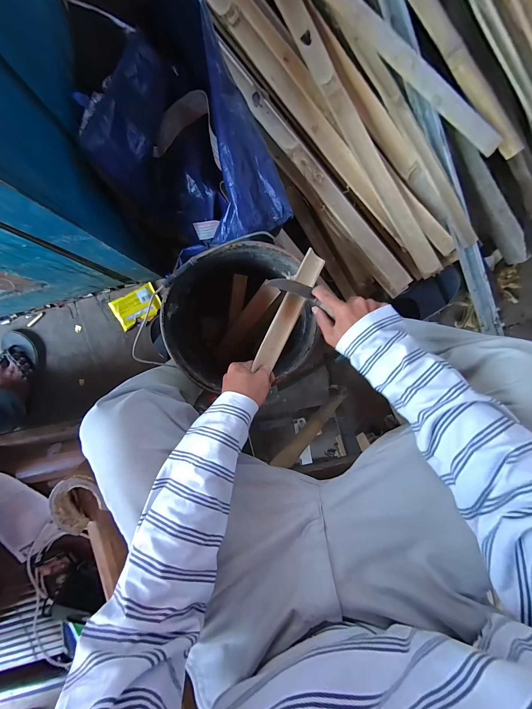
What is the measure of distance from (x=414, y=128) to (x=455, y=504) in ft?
2.355

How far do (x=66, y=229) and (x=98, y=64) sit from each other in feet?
1.250

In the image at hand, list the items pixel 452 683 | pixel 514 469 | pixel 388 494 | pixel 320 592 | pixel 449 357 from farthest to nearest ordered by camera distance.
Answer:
pixel 449 357 > pixel 388 494 > pixel 320 592 > pixel 514 469 > pixel 452 683

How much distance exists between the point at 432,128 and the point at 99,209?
0.741 metres

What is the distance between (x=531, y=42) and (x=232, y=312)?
30.79 inches

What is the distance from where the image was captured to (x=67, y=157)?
1.476 ft

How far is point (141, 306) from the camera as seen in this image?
0.825 m

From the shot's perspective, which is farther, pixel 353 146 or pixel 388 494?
pixel 353 146

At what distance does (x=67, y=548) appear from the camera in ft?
1.796

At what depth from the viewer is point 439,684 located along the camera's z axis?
193mm

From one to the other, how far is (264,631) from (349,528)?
0.153 m

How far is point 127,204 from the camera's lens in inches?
23.97

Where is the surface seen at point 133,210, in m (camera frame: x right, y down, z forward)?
(-0.316, -0.344, 0.632)

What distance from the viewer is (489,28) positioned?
542 mm

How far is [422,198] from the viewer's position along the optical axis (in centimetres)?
63.2

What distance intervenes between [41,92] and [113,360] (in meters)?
0.627

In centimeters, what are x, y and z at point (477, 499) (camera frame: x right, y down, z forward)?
(23.7, 16.4, 29.7)

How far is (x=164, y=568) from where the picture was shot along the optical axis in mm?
278

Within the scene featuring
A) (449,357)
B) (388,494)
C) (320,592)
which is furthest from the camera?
(449,357)

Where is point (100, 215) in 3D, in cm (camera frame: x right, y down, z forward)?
(-34.4, -29.0, 55.0)

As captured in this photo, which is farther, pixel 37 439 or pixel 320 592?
pixel 37 439

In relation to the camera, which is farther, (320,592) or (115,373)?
(115,373)

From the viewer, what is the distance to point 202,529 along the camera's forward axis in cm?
30.9
